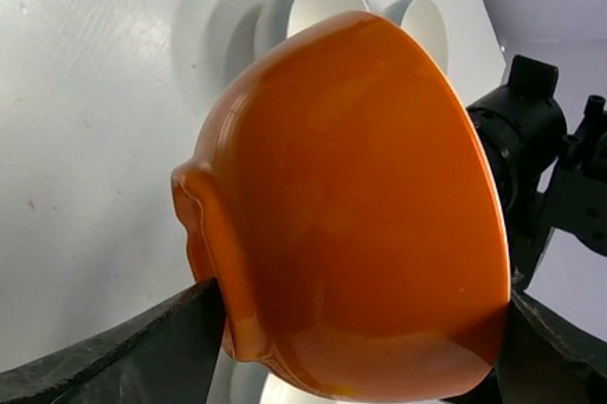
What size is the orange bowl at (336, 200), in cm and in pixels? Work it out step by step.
Real size ≈ 9.5 cm
Edges: (281, 44), (400, 400)
Apparent size = √((400 − 281)² + (400 − 44)²) = 375 px
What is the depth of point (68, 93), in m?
0.324
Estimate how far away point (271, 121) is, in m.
0.121
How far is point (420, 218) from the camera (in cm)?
11.6
